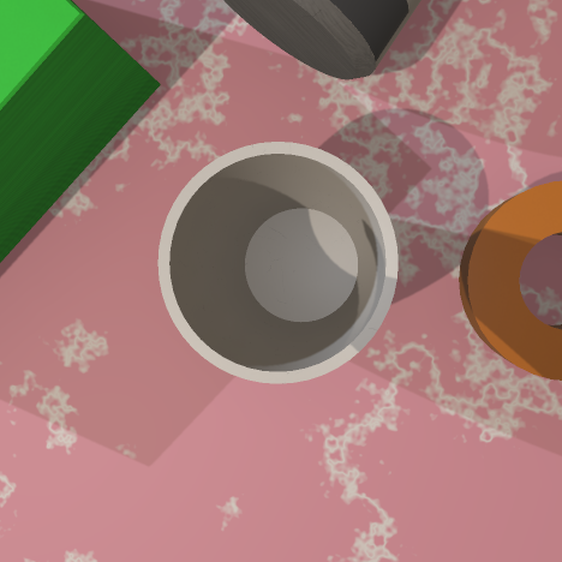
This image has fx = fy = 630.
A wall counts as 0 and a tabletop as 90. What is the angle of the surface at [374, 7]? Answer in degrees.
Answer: 36
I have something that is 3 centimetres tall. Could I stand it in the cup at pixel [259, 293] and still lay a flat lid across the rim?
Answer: Yes
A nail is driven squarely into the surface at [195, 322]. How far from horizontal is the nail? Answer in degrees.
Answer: 2
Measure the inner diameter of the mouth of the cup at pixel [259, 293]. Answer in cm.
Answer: 6
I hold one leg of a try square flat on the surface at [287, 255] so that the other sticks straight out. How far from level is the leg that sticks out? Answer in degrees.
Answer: 90
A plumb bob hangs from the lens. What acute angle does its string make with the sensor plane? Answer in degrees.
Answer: 82
